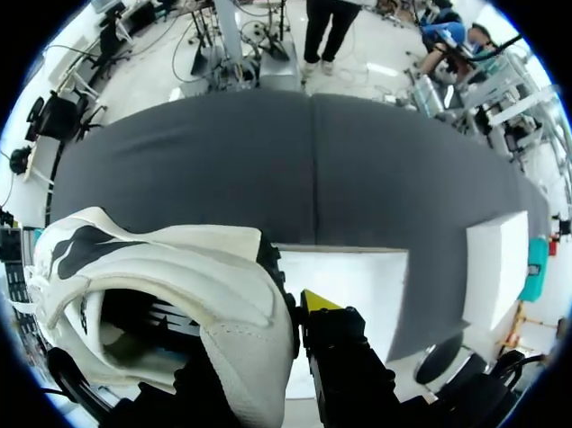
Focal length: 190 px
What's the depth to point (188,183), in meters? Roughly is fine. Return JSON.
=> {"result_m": 0.37}
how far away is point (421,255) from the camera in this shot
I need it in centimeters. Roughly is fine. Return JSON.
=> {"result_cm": 36}
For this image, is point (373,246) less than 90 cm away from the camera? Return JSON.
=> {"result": true}
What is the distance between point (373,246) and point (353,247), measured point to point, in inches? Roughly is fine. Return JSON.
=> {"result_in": 2}
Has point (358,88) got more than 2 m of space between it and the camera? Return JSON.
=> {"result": false}
